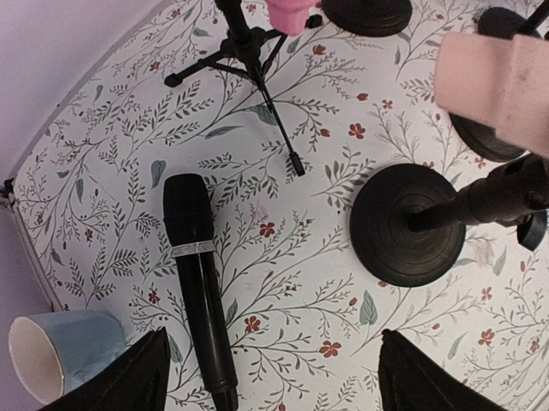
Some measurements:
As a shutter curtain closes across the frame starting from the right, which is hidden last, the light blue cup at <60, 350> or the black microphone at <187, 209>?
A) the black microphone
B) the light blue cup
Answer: B
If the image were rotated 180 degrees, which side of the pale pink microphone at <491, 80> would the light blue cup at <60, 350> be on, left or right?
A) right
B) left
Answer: A
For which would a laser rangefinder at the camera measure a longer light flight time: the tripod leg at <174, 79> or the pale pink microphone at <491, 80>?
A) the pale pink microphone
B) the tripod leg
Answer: B
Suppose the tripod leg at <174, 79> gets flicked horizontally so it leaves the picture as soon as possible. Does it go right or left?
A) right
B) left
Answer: B
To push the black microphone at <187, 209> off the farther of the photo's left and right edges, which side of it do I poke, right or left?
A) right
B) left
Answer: B
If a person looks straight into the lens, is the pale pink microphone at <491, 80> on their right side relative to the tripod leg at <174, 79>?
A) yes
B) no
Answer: B
